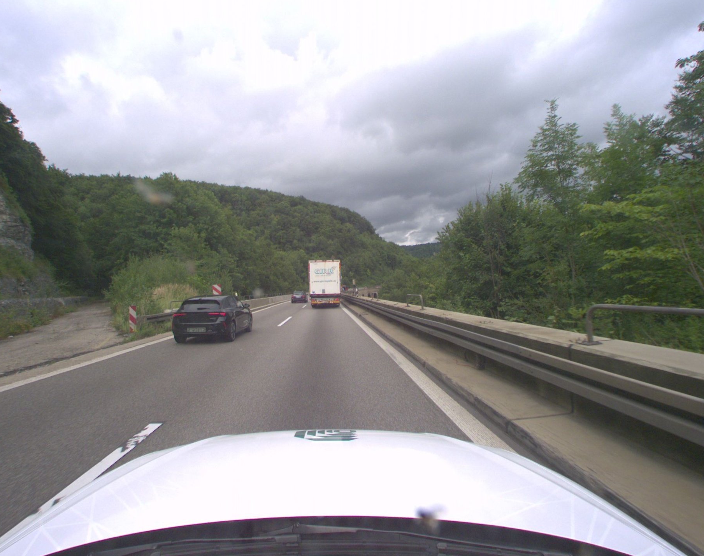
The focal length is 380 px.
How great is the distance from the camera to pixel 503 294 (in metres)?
15.6

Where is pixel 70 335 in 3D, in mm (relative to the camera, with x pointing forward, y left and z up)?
(16033, 12812, -2568)

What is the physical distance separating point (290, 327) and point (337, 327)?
7.03ft

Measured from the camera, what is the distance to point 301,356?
8.96m

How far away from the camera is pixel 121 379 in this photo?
6645mm

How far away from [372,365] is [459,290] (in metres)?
14.3

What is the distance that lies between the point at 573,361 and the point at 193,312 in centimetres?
858

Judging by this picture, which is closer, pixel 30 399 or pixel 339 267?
pixel 30 399

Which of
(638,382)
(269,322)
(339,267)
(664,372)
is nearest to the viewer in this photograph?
(664,372)

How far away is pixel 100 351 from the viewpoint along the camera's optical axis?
10447 millimetres

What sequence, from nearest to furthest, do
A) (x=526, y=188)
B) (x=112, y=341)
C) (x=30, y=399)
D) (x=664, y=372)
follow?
(x=664, y=372)
(x=30, y=399)
(x=526, y=188)
(x=112, y=341)

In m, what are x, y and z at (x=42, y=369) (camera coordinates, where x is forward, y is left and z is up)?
(8.08, 7.16, -2.08)

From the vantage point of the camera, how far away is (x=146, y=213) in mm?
53420

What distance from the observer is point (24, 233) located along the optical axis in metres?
50.4

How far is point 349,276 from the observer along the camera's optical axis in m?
29.8

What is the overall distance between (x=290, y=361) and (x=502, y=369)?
14.8 feet

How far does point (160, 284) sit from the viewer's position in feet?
88.8

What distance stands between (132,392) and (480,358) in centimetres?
557

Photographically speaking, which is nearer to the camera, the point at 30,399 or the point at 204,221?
the point at 30,399

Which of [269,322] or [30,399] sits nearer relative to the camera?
[30,399]

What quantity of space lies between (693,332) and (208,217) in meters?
56.1

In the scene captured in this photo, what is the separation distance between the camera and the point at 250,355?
9054 mm

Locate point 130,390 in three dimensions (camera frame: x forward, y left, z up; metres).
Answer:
(5.85, 3.64, -1.83)
